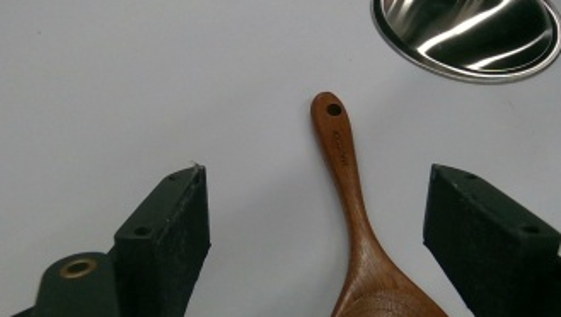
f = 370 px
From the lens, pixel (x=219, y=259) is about 198 mm away.
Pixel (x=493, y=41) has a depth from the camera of 274 mm.
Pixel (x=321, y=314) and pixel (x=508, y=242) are 131 mm apart.
